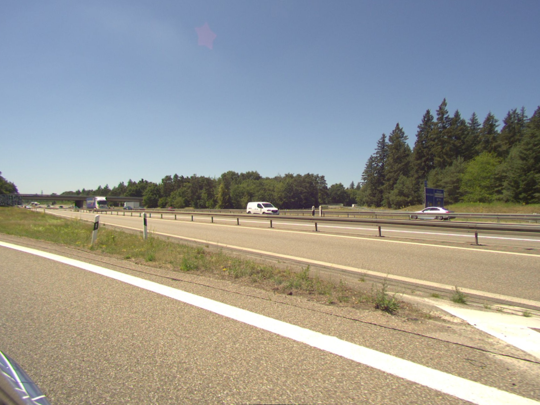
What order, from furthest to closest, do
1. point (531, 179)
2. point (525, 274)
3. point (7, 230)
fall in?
point (531, 179) → point (7, 230) → point (525, 274)

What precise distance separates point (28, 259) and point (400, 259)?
30.8 feet

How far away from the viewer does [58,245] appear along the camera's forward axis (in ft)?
37.4

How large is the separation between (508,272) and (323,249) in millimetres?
4806

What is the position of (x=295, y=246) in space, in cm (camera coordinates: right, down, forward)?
(85, 145, 1129)

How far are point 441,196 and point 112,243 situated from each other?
6774cm

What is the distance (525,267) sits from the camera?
7202 mm

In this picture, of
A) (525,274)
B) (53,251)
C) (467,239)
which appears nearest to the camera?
(525,274)

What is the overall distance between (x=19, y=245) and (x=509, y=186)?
9198 cm

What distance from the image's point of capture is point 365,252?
976 centimetres

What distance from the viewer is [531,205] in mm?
71785

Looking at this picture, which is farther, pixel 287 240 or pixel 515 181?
pixel 515 181

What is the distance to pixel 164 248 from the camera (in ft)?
32.1

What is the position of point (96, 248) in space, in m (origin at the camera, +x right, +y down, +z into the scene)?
(-5.27, 1.37, 10.35)

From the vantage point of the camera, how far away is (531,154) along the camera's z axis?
72.8 m

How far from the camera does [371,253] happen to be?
9.65m

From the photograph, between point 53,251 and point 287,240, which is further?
point 287,240

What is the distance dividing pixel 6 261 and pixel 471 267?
10834 millimetres

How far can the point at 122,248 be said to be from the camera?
10235 mm

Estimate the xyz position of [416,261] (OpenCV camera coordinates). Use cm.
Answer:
(359, 140, 818)

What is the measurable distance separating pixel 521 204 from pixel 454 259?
267 ft

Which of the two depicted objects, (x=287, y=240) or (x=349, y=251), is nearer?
(x=349, y=251)

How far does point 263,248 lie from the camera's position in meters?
10.9
